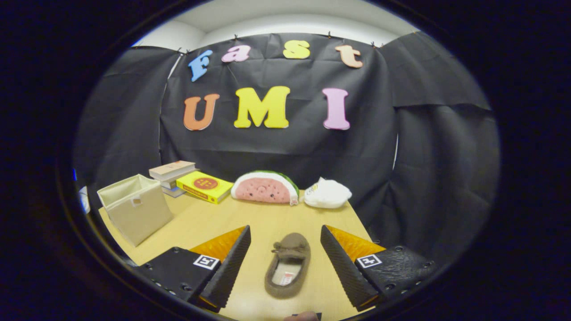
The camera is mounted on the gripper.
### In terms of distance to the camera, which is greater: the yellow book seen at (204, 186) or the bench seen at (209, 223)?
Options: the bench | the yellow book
the yellow book

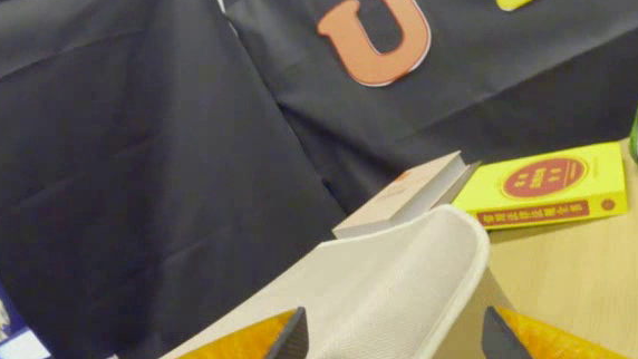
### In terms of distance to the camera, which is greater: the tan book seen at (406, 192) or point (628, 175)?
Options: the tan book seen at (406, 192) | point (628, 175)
the tan book seen at (406, 192)

